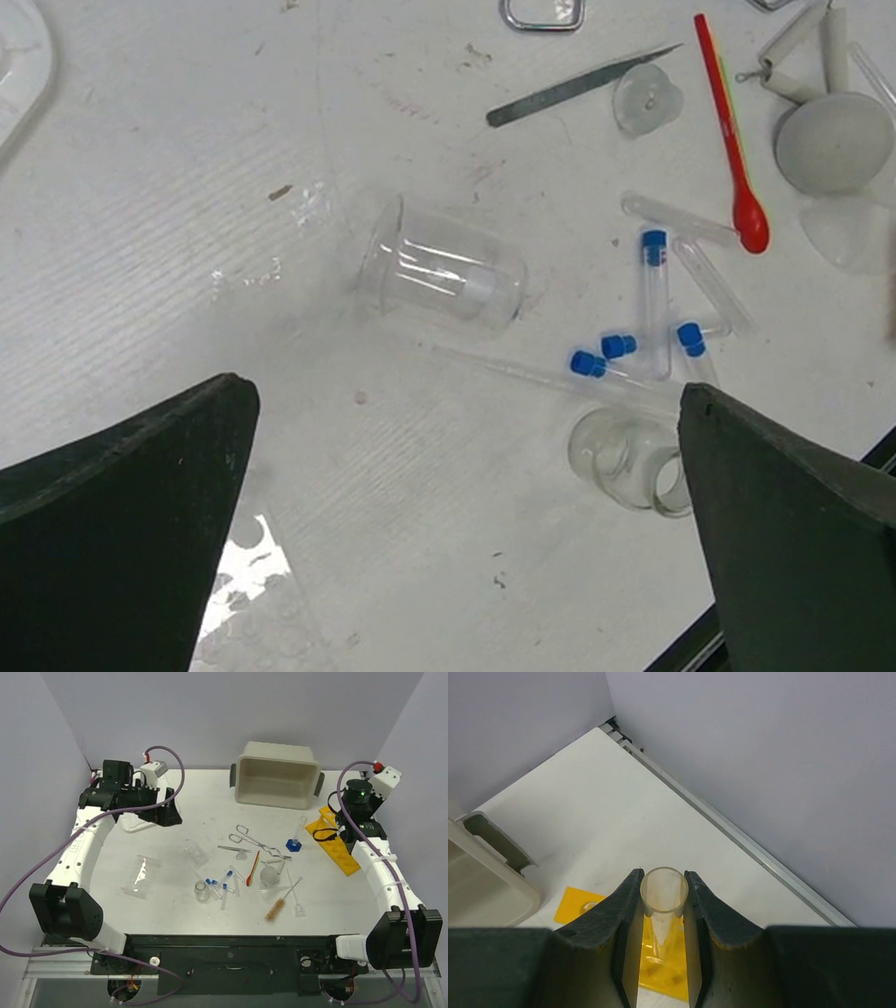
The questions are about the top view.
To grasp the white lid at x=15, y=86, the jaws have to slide left.
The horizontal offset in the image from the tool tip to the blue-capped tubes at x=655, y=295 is 10.1 cm right.
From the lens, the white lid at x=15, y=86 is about 31.3 cm away.
